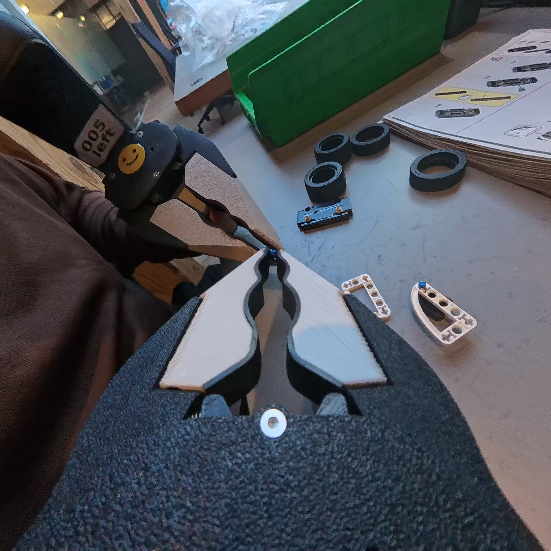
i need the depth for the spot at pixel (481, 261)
Looks like 16.2 centimeters.
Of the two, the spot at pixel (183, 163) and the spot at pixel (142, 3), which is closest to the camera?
The spot at pixel (183, 163) sits closer.
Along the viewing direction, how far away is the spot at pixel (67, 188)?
Estimated at 32.9 centimeters.
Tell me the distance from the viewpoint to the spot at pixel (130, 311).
It's about 25.7 centimeters away.
